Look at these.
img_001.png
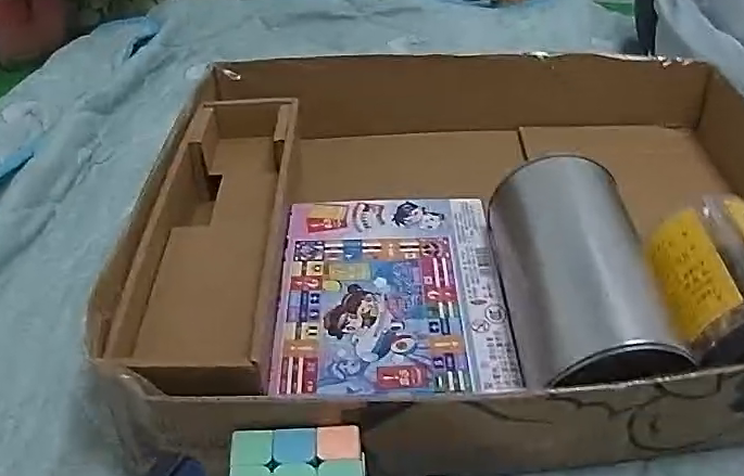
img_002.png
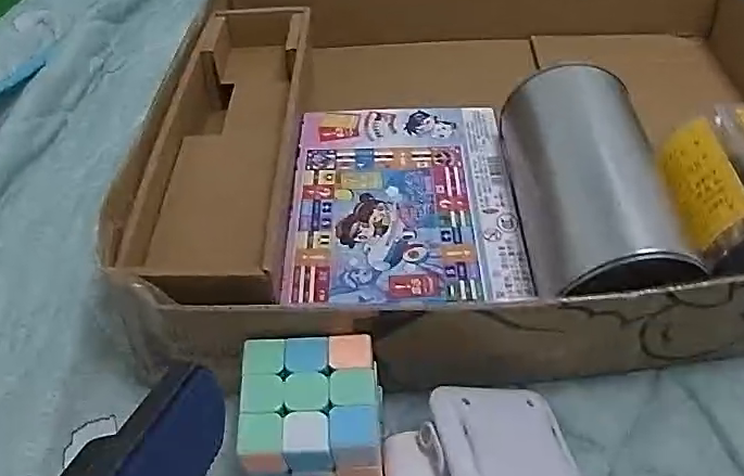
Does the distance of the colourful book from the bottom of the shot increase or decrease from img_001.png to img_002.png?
increase
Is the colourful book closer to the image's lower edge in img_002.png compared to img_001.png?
no
